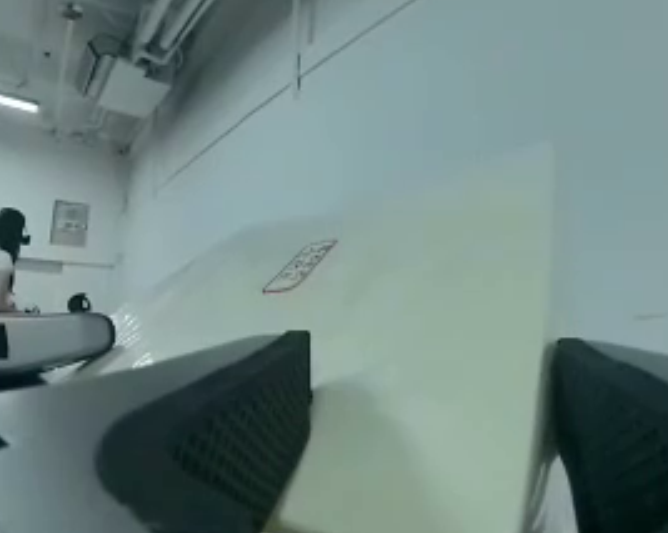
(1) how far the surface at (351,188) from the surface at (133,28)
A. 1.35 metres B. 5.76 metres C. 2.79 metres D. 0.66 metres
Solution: C. 2.79 metres
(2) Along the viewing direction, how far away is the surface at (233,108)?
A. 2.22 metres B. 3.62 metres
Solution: A. 2.22 metres
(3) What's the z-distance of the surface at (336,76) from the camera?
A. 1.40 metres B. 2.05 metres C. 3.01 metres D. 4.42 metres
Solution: A. 1.40 metres
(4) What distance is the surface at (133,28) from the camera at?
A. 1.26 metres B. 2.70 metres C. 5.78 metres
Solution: B. 2.70 metres
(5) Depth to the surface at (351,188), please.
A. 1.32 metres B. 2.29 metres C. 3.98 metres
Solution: A. 1.32 metres
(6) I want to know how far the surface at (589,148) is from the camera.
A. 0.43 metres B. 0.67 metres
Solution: B. 0.67 metres
